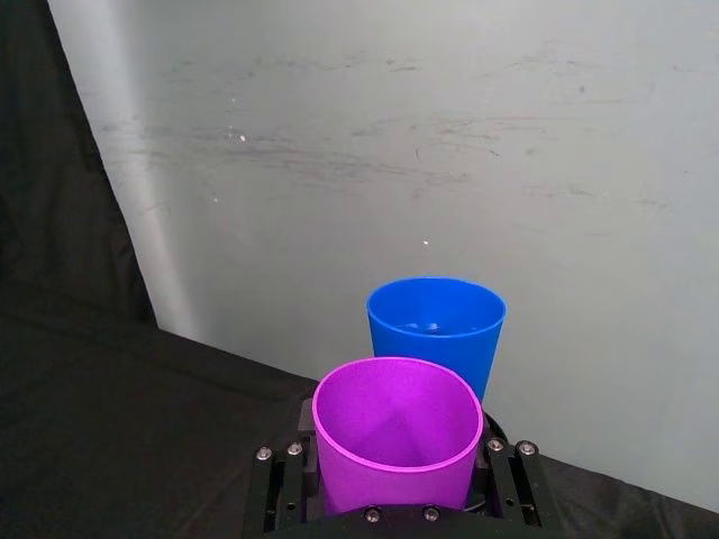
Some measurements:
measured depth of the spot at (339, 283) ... 29.8 inches
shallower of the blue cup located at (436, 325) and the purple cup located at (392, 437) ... the purple cup
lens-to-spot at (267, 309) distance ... 34.3 inches
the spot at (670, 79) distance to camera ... 17.7 inches
